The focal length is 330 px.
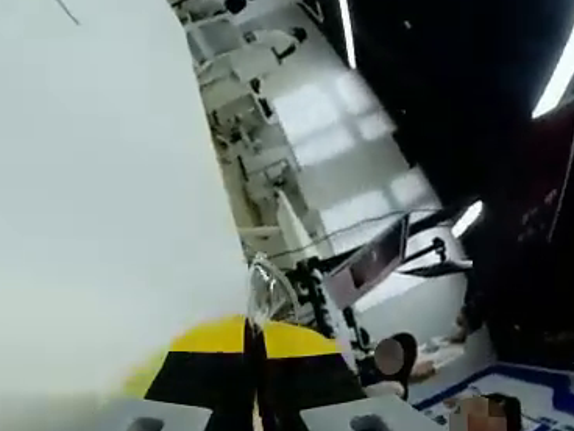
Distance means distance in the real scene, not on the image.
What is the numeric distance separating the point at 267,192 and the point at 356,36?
9.173ft

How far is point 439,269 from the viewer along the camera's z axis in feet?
4.837

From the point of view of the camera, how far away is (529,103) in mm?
2066

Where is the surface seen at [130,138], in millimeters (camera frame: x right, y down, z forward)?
(-172, -82, 327)

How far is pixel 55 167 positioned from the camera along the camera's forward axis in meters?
0.190

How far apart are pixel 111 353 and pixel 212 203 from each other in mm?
382

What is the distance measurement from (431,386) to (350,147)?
367.4 cm

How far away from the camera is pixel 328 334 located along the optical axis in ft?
1.947

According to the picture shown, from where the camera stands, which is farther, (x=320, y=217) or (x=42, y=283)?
(x=320, y=217)

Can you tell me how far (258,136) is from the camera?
4.759 m

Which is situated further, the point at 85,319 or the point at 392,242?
the point at 392,242

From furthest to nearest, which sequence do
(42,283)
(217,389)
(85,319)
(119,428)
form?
(85,319) > (42,283) > (217,389) > (119,428)

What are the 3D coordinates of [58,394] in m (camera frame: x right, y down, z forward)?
(-0.116, 0.103, 0.127)

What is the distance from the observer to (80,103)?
0.241m

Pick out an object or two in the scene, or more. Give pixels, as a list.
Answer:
- thin clear film [262,286]

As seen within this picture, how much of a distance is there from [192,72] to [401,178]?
14.491ft

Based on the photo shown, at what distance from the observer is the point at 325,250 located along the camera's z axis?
4593 mm

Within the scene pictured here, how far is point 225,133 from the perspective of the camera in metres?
4.403
